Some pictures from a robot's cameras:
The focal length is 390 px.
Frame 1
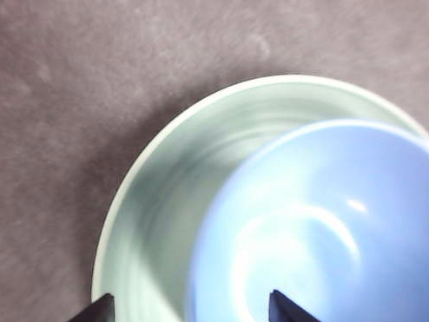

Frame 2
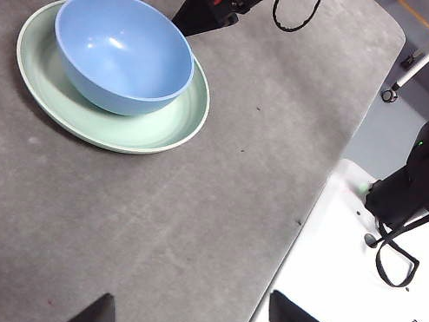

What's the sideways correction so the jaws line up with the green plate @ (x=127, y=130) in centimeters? 6.9 to the left
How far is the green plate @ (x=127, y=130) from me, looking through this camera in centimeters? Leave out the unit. 40.8
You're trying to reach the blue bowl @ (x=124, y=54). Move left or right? left
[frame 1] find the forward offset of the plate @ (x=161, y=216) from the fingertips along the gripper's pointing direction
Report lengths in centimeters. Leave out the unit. 7.0
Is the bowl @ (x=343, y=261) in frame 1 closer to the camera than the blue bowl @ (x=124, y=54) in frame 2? yes
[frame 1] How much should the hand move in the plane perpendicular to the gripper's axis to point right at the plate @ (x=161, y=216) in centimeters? 1.6 to the left, 0.1 up
